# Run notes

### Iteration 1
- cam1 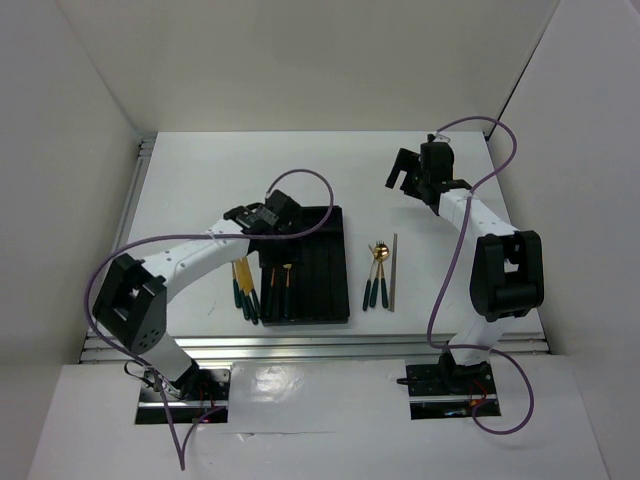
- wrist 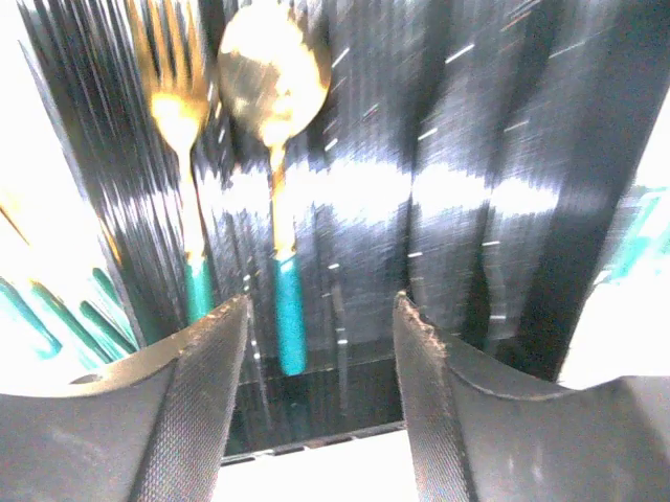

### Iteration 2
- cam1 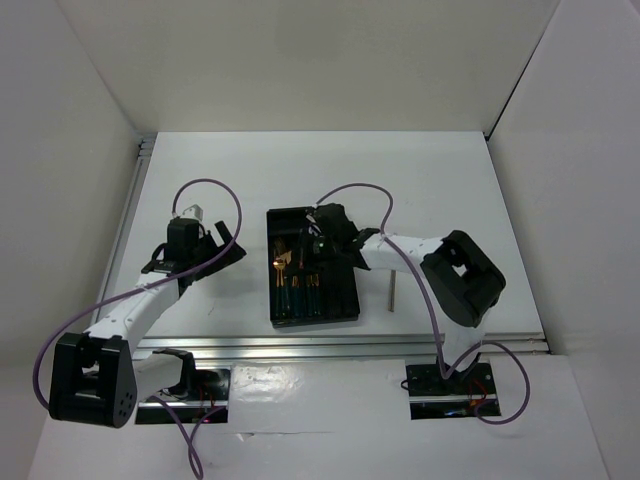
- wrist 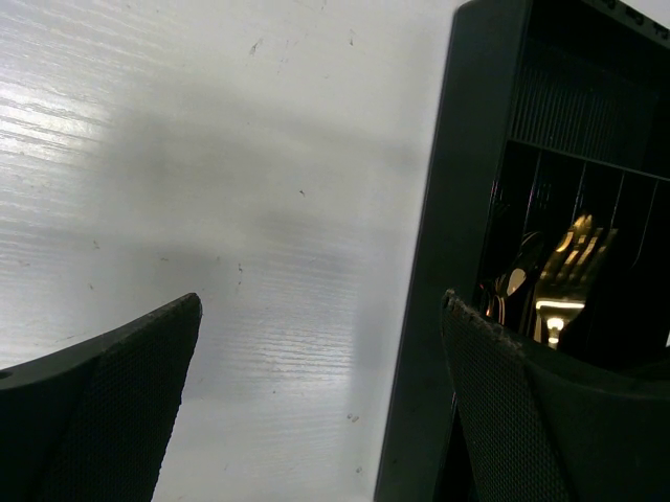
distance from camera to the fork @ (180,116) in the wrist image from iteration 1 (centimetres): 16
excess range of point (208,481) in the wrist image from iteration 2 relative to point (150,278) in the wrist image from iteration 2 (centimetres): 3
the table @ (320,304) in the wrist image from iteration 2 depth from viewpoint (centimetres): 23
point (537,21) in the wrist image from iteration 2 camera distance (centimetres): 23
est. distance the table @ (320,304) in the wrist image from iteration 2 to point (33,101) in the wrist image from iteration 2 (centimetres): 15
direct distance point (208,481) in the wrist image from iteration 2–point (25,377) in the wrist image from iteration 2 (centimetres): 17
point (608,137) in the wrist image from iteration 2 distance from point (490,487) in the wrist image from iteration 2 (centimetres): 30
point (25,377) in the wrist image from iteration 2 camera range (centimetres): 8
